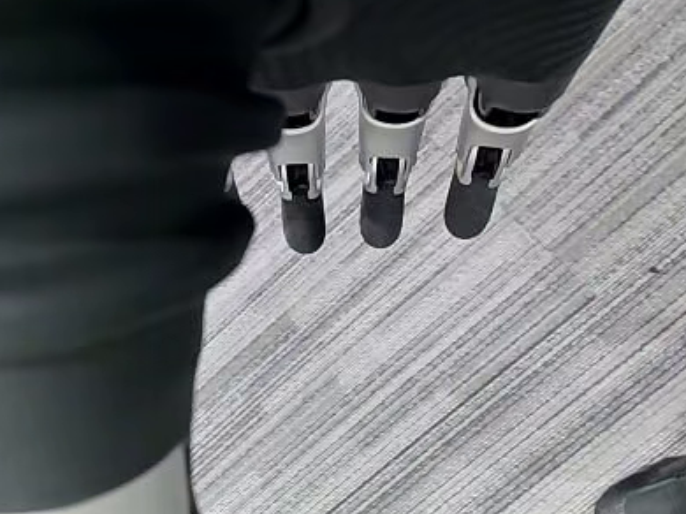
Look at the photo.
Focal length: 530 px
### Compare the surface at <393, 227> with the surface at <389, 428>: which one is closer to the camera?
surface at <393, 227>

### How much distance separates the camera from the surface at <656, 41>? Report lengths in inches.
23.1

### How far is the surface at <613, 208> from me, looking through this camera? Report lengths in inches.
22.2

